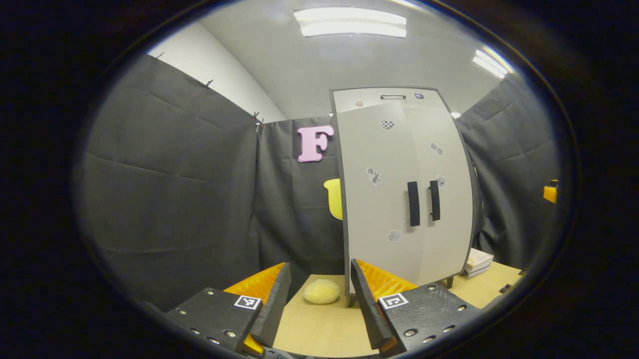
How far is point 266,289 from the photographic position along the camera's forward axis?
75 mm

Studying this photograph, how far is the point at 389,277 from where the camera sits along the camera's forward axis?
9.1 cm
